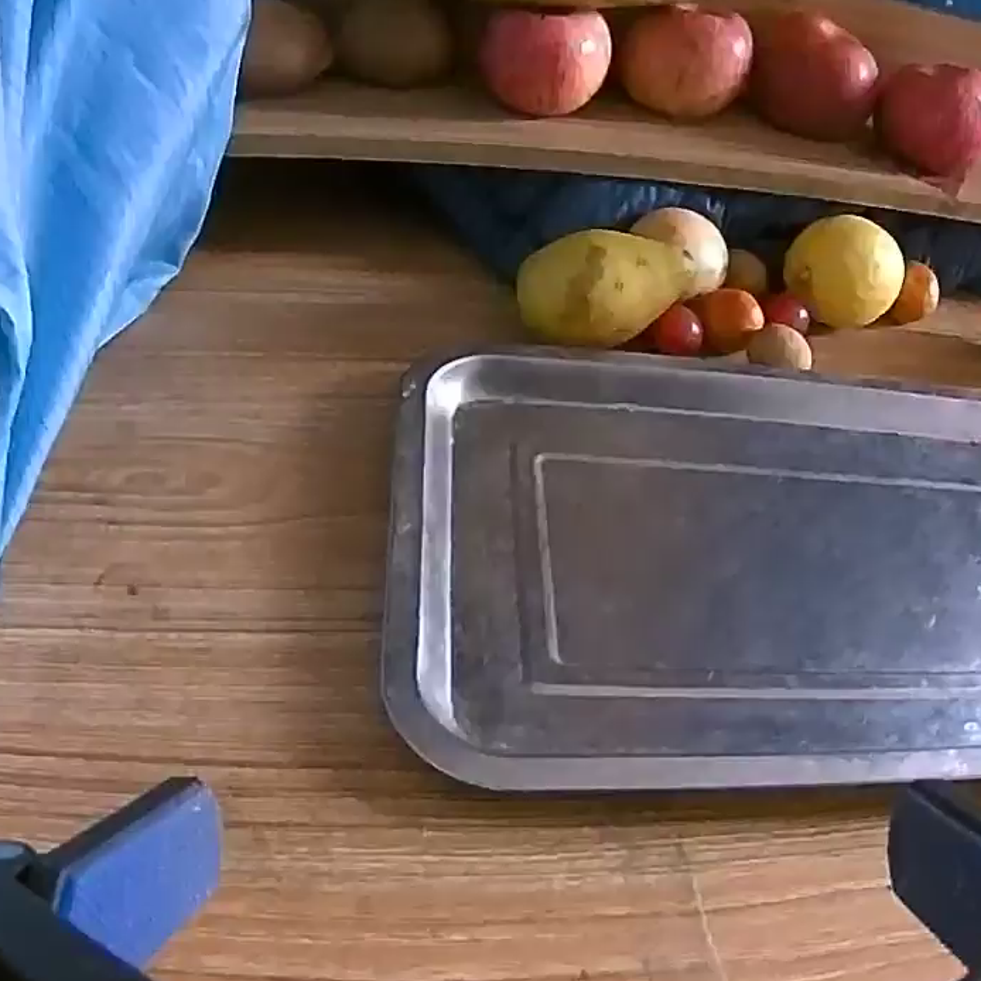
Query: Turn this photo 90° to the right: does the yellow-green pear end up below or above the lemon?
Result: Above.
Query: To move the lemon onto the spot of the yellow-green pear by the shortest path, which way does it go in the image, right or left?
Result: Left.
Query: The empty metal tray at pixel (806,567) would fall on which page of a book spread, left or right, if the image is printed as-is?
Result: Right.
Query: From the middle of the image, which direction, right or left, should a sideways sweep go so that it reaches the border having never met the empty metal tray at pixel (806,567)?
Result: Left.
